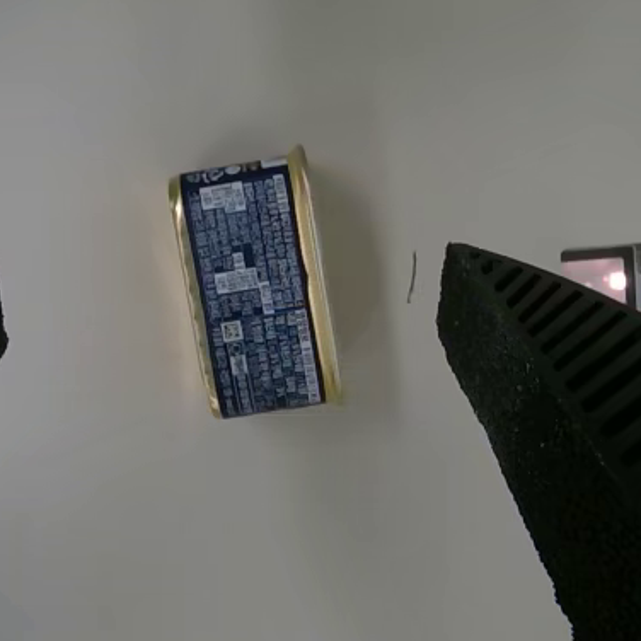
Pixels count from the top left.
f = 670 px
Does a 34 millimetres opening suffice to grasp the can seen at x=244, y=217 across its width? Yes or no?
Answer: No.
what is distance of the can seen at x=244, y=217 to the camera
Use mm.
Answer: 236 millimetres.
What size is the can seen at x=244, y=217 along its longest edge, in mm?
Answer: 90 millimetres.
